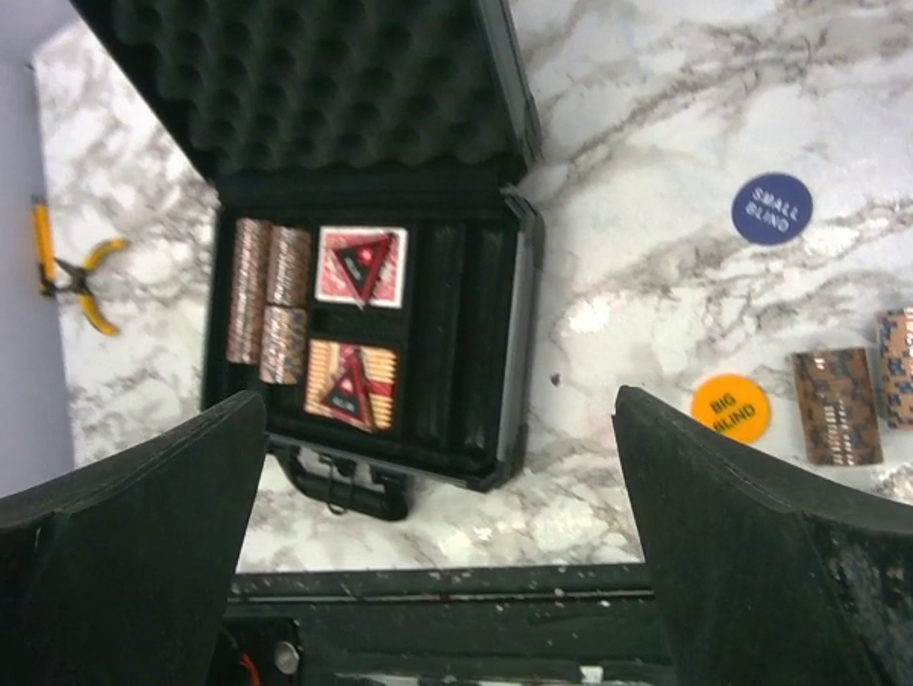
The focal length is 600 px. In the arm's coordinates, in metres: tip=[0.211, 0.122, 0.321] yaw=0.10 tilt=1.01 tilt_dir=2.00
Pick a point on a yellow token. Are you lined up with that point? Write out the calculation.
Yellow token: at (733, 405)
Where the gripper would land if lowered vertically: (660, 375)
Gap right in the image ≈ 0.047 m
Gap up in the image ≈ -0.022 m
Image right, in the arm's axes = (cos(yaw), sin(yaw)) = (cos(0.10), sin(0.10)) = (0.995, 0.100)
Image up, in the arm's axes = (-sin(yaw), cos(yaw)) = (-0.100, 0.995)
Move = gap right × image right + gap up × image up = 0.047 × (0.995, 0.100) + (-0.022) × (-0.100, 0.995) = (0.049, -0.017) m
Target = tip + move = (0.211, 0.122) + (0.049, -0.017) = (0.260, 0.105) m
Distance to move = √(0.049² + (-0.017)²) = 0.052 m
Lined up (within 0.02 m)? 0.052 ≥ 0.02, so no
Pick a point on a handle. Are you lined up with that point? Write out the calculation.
Handle: at (345, 497)
Where the gripper would land if lowered vertically: (660, 375)
Gap right in the image ≈ -0.267 m
Gap up in the image ≈ -0.106 m
Image right, in the arm's axes = (cos(yaw), sin(yaw)) = (cos(0.10), sin(0.10)) = (0.995, 0.100)
Image up, in the arm's axes = (-sin(yaw), cos(yaw)) = (-0.100, 0.995)
Move = gap right × image right + gap up × image up = -0.267 × (0.995, 0.100) + (-0.106) × (-0.100, 0.995) = (-0.255, -0.132) m
Target = tip + move = (0.211, 0.122) + (-0.255, -0.132) = (-0.044, -0.010) m
Distance to move = √((-0.255)² + (-0.132)²) = 0.287 m
Lined up (within 0.02 m)? 0.287 ≥ 0.02, so no
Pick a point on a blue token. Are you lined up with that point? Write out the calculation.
Blue token: at (772, 204)
Where the gripper would land if lowered vertically: (660, 375)
Gap right in the image ≈ 0.077 m
Gap up in the image ≈ 0.111 m
Image right, in the arm's axes = (cos(yaw), sin(yaw)) = (cos(0.10), sin(0.10)) = (0.995, 0.100)
Image up, in the arm's axes = (-sin(yaw), cos(yaw)) = (-0.100, 0.995)
Move = gap right × image right + gap up × image up = 0.077 × (0.995, 0.100) + 0.111 × (-0.100, 0.995) = (0.066, 0.118) m
Target = tip + move = (0.211, 0.122) + (0.066, 0.118) = (0.277, 0.240) m
Distance to move = √(0.066² + 0.118²) = 0.135 m
Lined up (within 0.02 m)? 0.135 ≥ 0.02, so no
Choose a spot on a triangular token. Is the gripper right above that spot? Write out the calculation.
Triangular token: at (361, 260)
Where the gripper would land if lowered vertically: (660, 375)
Gap right in the image ≈ -0.233 m
Gap up in the image ≈ 0.098 m
Image right, in the arm's axes = (cos(yaw), sin(yaw)) = (cos(0.10), sin(0.10)) = (0.995, 0.100)
Image up, in the arm's axes = (-sin(yaw), cos(yaw)) = (-0.100, 0.995)
Move = gap right × image right + gap up × image up = -0.233 × (0.995, 0.100) + 0.098 × (-0.100, 0.995) = (-0.242, 0.074) m
Target = tip + move = (0.211, 0.122) + (-0.242, 0.074) = (-0.031, 0.196) m
Distance to move = √((-0.242)² + 0.074²) = 0.253 m
Lined up (within 0.02 m)? 0.253 ≥ 0.02, so no
